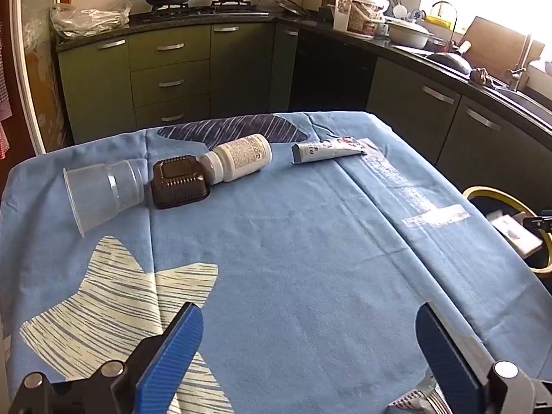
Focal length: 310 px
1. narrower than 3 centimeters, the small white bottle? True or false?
false
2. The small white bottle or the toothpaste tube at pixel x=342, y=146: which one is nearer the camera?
Should be the small white bottle.
